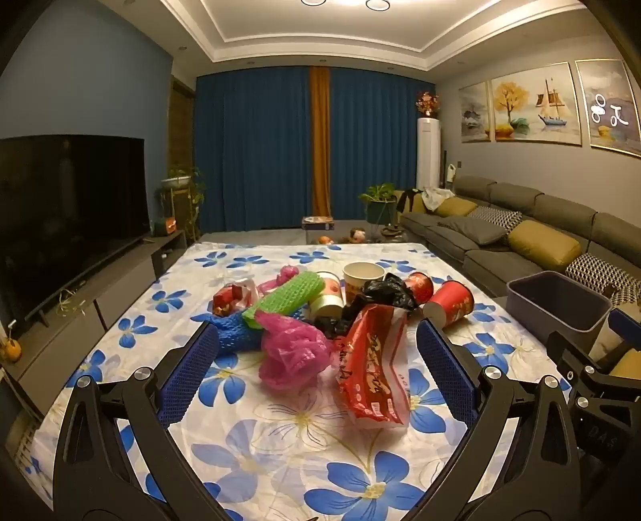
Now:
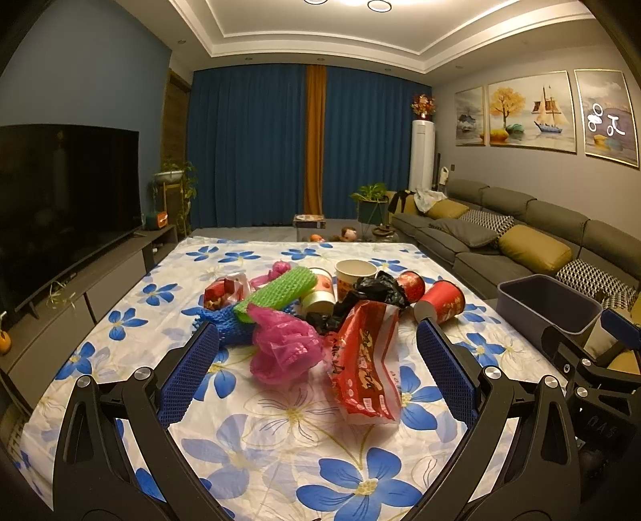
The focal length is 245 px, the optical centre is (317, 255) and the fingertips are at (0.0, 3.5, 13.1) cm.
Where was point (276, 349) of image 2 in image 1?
[285, 355]
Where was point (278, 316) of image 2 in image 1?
[286, 321]
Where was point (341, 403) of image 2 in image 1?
[349, 407]
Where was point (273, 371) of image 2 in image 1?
[282, 376]
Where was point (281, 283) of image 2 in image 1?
[289, 288]
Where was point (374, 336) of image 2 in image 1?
[382, 340]
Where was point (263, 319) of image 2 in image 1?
[271, 325]
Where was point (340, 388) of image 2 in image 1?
[348, 393]
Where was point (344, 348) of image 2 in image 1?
[351, 352]
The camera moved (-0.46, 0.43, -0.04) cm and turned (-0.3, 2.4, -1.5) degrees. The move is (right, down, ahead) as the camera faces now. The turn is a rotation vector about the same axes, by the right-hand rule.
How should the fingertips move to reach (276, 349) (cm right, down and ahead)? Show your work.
Match in image 1: (285, 355)
Lens distortion: small
Corrected for the turn = (285, 355) rotated by (0.3, -2.4, 1.5) degrees = (272, 353)
Shift in x = 272 - 276 = -4 px, too small to triangulate
Depth ≈ 24.7 cm
Right of the camera ≈ -4.4 cm
Down from the camera ≈ 10.1 cm
From the fingertips = (right, down, depth) - fingertips = (-4.4, 10.1, 24.7) - (0.0, 3.5, 13.1) = (-4.4, 6.6, 11.6) cm
Would closing now pinch that exact spot? no
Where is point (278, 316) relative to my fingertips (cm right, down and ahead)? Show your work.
Match in image 1: (286, 321)
Lens distortion: small
Corrected for the turn = (286, 321) rotated by (0.3, -2.4, 1.5) degrees = (274, 319)
Shift in x = 274 - 278 = -4 px, too small to triangulate
Depth ≈ 27.9 cm
Right of the camera ≈ -4.7 cm
Down from the camera ≈ 7.1 cm
From the fingertips = (right, down, depth) - fingertips = (-4.7, 7.1, 27.9) - (0.0, 3.5, 13.1) = (-4.7, 3.6, 14.8) cm
Would closing now pinch that exact spot? no
